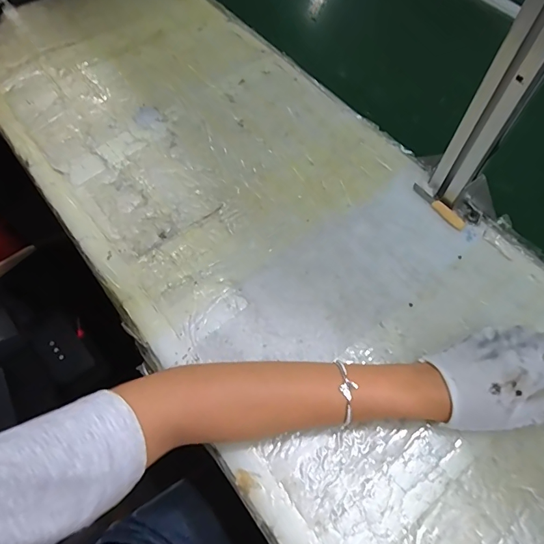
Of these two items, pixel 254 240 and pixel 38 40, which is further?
pixel 38 40

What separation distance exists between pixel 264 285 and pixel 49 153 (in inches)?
13.85

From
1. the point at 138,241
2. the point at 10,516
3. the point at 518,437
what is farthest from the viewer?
the point at 138,241

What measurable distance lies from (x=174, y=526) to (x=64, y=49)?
0.726 metres

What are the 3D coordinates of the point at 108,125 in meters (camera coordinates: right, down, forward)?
(-0.230, -0.206, 0.585)

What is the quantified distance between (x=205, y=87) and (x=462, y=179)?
0.396 meters

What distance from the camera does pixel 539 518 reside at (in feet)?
1.189

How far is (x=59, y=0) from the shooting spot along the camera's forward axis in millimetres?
772

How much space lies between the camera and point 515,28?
0.353 metres

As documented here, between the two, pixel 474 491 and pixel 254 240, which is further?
pixel 254 240

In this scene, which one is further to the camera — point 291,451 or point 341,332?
point 341,332

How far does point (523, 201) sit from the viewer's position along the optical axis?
54.1 cm

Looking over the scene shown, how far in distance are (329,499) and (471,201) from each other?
383 millimetres

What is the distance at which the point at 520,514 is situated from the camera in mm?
364

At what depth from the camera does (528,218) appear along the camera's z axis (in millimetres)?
526

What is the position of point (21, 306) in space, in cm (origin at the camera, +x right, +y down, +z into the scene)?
(-49.1, 6.8, 81.5)

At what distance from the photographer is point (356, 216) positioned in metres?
0.520

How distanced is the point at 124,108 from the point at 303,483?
0.547 m

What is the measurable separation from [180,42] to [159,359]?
54.6cm

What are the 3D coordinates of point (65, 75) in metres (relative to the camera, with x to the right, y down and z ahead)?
(-0.321, -0.306, 0.646)

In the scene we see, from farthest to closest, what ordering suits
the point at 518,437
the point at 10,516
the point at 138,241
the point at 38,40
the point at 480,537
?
the point at 38,40
the point at 138,241
the point at 518,437
the point at 480,537
the point at 10,516

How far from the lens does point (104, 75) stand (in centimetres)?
64.4

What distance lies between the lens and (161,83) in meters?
0.636
